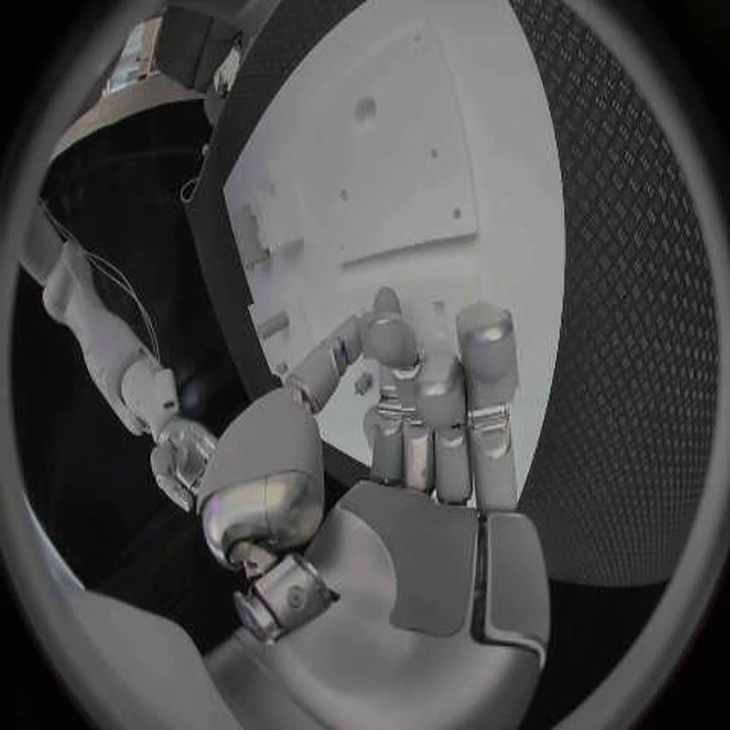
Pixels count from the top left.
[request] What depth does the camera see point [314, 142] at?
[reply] approximately 12.8 cm
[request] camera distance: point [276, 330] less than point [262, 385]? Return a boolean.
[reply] true
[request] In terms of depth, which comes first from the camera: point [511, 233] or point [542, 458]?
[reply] point [511, 233]
